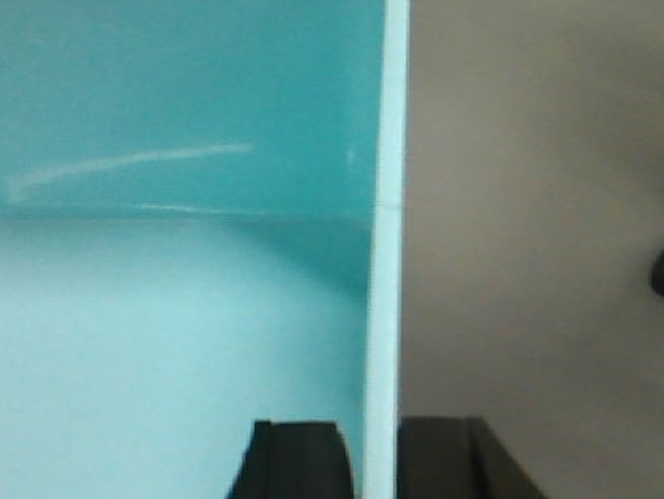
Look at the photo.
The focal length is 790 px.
What's the depth to the surface at x=575, y=333 in cm? Answer: ~136.3 cm
Next, the distance between the surface at x=236, y=230 and the surface at x=238, y=82. Measure in cm. Answer: ~5.3 cm
how much deeper in the frame is the surface at x=553, y=337 than the surface at x=236, y=230
Measure in cm. Answer: ~109.5 cm
Relative to the surface at x=532, y=493, how far back does the surface at x=101, y=166 sit in cm? Answer: ~16.5 cm
Compute the depth of the surface at x=54, y=412 in camera coordinates. Measure in cm. Answer: ~23.2 cm
the camera and the surface at x=238, y=82 more than 11 cm apart? Answer: yes
